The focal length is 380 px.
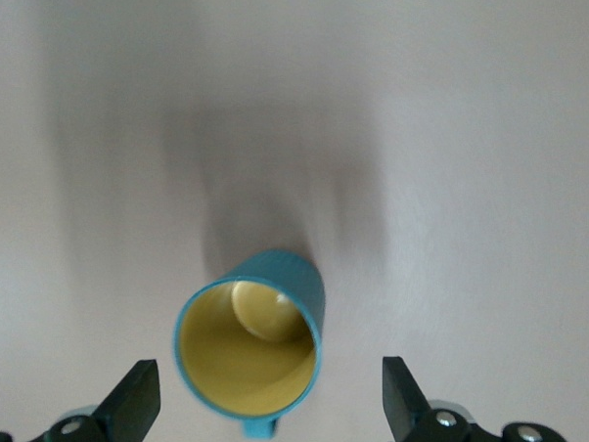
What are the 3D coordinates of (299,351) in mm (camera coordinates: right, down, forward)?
(4, 90, 260)

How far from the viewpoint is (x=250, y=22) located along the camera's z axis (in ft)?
0.903

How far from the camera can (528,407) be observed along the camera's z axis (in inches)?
10.85

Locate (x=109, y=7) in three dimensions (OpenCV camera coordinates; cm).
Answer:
(-14.1, -16.3, 28.9)

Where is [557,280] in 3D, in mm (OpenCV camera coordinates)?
(186, 42, 264)

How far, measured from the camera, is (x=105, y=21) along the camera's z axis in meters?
0.290

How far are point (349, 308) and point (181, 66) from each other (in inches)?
8.76

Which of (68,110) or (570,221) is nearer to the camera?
(570,221)

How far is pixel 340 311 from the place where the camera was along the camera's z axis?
0.288 m

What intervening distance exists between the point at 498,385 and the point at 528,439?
8.66 inches

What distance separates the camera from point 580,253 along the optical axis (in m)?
0.260

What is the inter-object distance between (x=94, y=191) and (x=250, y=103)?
0.482 feet

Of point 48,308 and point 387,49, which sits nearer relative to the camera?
point 387,49

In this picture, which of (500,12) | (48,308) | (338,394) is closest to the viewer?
(500,12)

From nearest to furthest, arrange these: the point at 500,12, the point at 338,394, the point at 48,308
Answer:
the point at 500,12
the point at 338,394
the point at 48,308

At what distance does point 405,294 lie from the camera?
0.280 meters

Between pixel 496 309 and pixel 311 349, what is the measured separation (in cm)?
13.8

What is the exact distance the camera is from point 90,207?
0.308 metres

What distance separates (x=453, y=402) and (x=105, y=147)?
336mm

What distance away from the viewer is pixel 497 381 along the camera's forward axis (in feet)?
0.909

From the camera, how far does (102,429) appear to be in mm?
108

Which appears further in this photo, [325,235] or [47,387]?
[47,387]

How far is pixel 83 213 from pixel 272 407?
223 millimetres
